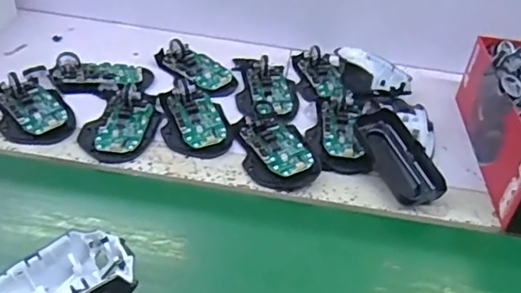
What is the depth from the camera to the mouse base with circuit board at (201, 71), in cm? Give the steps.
Edge pixels: (161, 48), (233, 91)
Real span across the line of sight ≈ 10.5 cm
Span in the image = √((233 − 161)² + (91 − 48)²) = 84 px
Focal length ≈ 530 px
Depth = focal length × real span ÷ span in the image = 530 × 10.5 ÷ 84 = 66.2 cm
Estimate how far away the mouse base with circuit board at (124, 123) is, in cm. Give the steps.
Edge pixels: (154, 96), (94, 158)
Real span across the line of sight ≈ 9.1 cm
Span in the image = √((154 − 94)² + (158 − 96)²) = 86 px
Depth = focal length × real span ÷ span in the image = 530 × 9.1 ÷ 86 = 56.1 cm
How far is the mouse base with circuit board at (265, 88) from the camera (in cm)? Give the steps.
Edge pixels: (235, 98), (298, 98)
Real span across the line of sight ≈ 7.6 cm
Span in the image = 298 − 235 = 63 px
Depth = focal length × real span ÷ span in the image = 530 × 7.6 ÷ 63 = 63.9 cm
